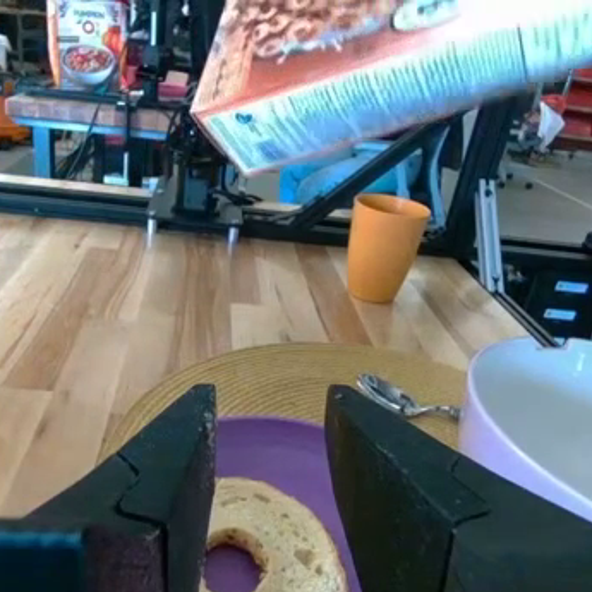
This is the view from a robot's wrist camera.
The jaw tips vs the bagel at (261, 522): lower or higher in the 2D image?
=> higher
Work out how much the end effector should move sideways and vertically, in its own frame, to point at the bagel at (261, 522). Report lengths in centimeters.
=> 0.6 centimeters right, then 13.8 centimeters down
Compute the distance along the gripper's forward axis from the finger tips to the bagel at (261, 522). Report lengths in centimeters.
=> around 12.9 centimeters
